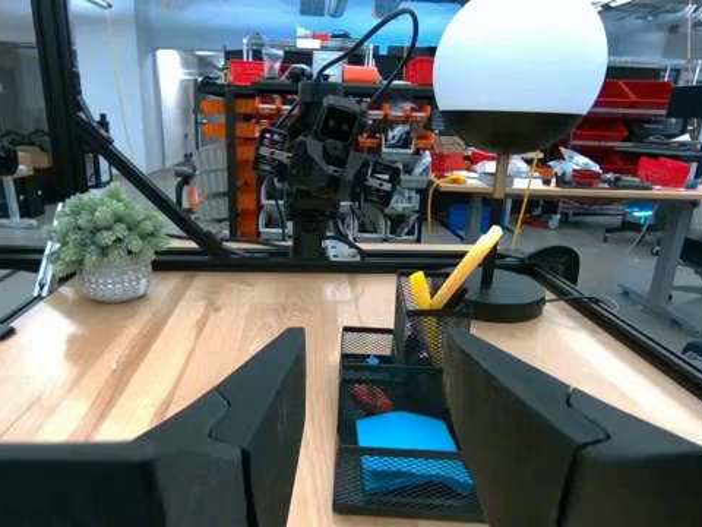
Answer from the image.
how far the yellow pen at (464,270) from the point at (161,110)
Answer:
5.48 m.
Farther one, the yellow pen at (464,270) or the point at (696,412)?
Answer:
The point at (696,412).
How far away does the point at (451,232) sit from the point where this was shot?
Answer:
3.59 m.
